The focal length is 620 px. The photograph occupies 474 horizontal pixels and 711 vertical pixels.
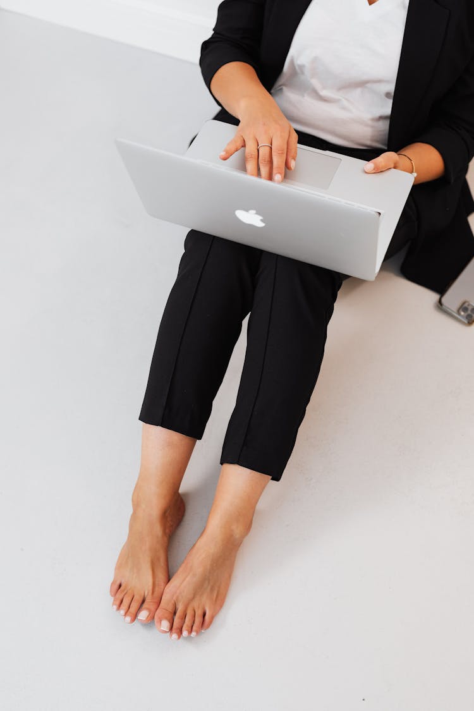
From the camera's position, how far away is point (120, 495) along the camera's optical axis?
121 centimetres

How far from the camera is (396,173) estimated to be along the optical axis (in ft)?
3.40

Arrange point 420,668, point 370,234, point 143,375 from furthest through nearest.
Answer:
point 143,375 → point 420,668 → point 370,234

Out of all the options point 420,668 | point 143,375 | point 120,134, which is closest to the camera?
point 420,668

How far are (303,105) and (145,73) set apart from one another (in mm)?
920

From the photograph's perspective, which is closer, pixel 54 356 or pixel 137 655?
pixel 137 655

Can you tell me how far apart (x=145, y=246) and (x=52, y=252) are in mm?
233

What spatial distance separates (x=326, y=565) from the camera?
1.14 meters

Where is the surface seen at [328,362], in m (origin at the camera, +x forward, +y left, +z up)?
(1.38, -0.20, -0.02)

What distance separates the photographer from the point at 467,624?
1088mm

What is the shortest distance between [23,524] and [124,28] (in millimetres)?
1594

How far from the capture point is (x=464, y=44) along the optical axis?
110cm

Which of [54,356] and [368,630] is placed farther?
[54,356]

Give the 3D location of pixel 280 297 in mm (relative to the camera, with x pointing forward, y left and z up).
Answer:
(1086, -76, 101)

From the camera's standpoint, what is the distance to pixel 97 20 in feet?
6.66

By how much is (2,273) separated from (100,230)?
0.86 ft

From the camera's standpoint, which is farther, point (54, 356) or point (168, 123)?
point (168, 123)

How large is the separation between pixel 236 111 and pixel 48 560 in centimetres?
90

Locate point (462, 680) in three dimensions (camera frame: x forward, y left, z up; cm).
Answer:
(104, -38, -54)

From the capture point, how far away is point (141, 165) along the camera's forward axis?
3.12 ft

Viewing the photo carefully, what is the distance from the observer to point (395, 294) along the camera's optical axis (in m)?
1.47

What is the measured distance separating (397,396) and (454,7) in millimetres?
730

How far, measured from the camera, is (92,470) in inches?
48.9
